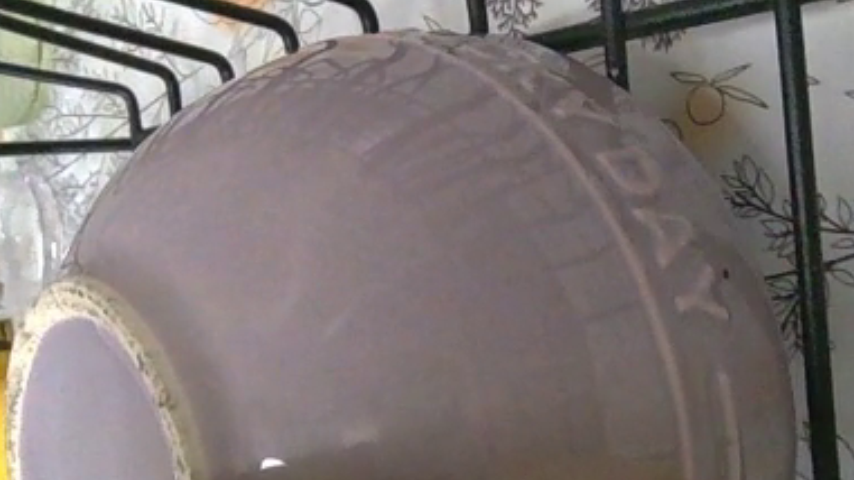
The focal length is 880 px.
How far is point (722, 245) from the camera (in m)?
0.100
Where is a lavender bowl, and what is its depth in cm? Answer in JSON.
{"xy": [411, 308], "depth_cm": 8.2}
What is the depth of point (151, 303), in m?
0.091
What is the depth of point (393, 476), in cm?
8.0
